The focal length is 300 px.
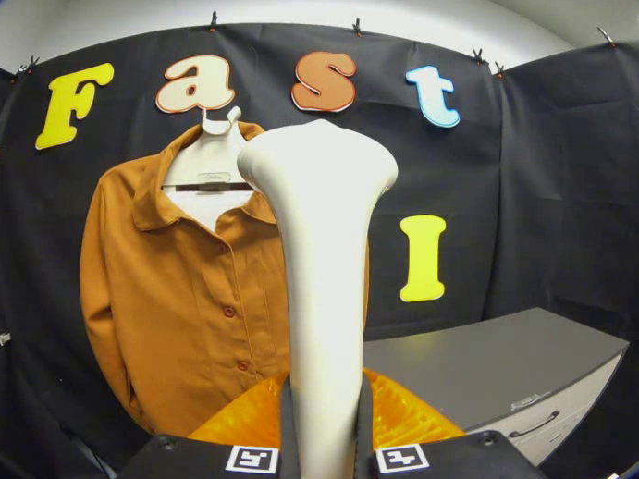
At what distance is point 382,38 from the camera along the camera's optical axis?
0.843m

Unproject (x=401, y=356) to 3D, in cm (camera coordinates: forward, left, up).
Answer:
(49.0, -14.6, -24.0)

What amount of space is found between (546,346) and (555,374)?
108 mm

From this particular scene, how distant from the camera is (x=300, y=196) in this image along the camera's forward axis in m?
0.122

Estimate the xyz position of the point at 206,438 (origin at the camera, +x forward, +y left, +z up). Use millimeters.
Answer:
(73, 38, -75)

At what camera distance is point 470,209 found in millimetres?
964

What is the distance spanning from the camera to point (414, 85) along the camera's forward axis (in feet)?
2.825

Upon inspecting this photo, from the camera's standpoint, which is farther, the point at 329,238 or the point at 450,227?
the point at 450,227

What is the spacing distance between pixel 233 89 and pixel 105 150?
16.33 inches

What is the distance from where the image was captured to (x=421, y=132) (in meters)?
0.893

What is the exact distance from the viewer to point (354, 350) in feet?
0.375

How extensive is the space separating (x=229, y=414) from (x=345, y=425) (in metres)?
0.048

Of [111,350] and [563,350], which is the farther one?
[563,350]

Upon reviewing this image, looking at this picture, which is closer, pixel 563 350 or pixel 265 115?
pixel 563 350

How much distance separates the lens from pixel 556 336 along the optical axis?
453mm

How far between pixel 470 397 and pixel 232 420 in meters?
0.403

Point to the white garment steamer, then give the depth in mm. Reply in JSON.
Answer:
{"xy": [322, 267], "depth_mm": 117}

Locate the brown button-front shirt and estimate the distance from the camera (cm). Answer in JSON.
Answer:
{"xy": [183, 313], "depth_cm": 37.3}

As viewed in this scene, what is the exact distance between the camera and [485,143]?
951 mm
